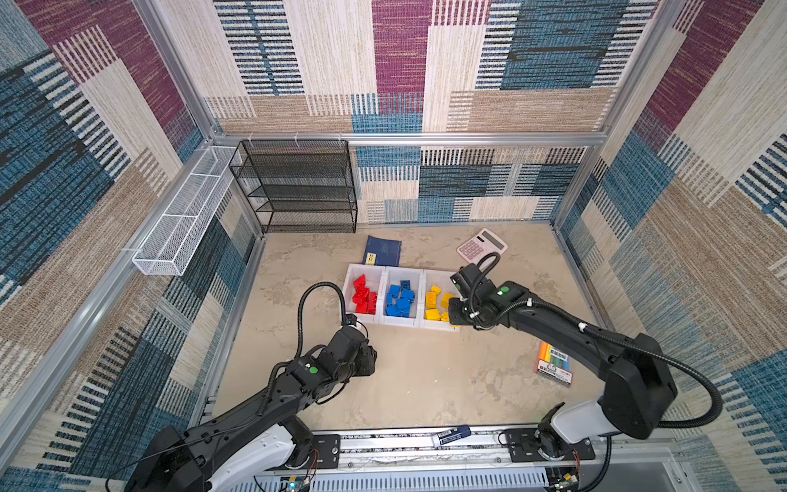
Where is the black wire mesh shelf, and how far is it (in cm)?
(290, 185), 111.8 cm
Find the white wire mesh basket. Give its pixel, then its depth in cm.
(203, 189), 85.2 cm
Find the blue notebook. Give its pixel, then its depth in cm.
(378, 251), 113.7 cm
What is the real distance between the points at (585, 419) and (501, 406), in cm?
28.2
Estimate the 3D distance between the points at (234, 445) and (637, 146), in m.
1.133
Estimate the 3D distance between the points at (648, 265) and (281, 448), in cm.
97.8
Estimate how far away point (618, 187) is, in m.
0.923
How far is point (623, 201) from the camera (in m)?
0.905
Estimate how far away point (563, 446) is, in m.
0.651
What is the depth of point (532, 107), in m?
0.912
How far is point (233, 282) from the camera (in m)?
1.082
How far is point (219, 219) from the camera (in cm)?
100.2
